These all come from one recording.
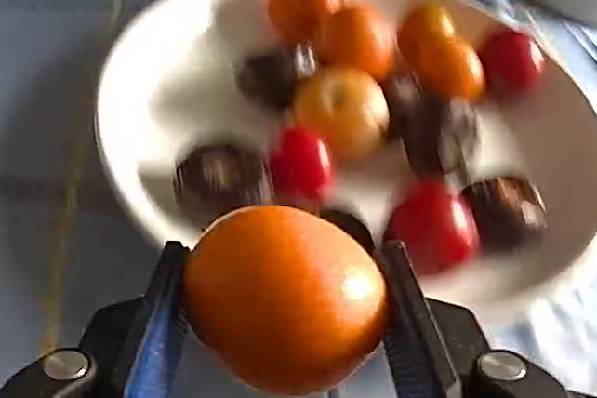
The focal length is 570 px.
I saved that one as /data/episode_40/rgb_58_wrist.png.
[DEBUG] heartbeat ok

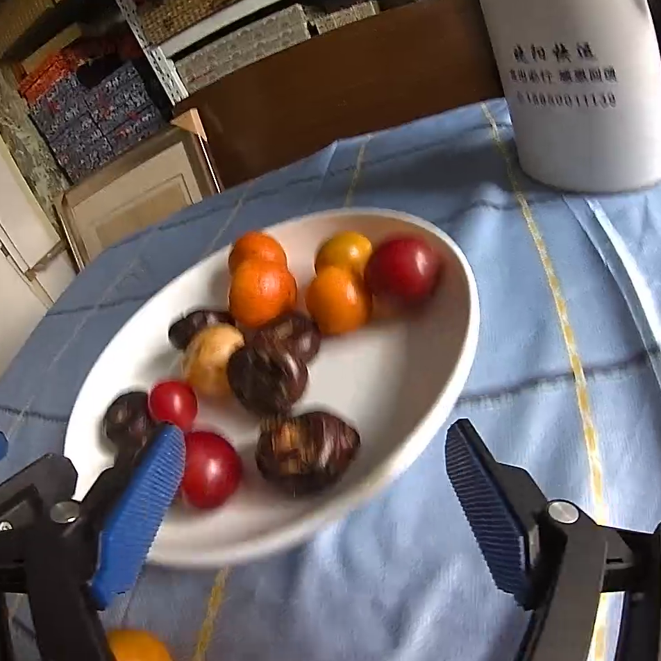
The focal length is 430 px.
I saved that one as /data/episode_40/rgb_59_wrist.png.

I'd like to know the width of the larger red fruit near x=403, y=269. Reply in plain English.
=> Best guess: 3.7 centimeters.
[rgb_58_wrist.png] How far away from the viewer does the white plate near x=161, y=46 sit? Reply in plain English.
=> Around 30.3 centimeters.
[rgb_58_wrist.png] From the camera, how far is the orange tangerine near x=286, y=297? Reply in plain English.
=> The camera is 9.5 centimeters from the orange tangerine near x=286, y=297.
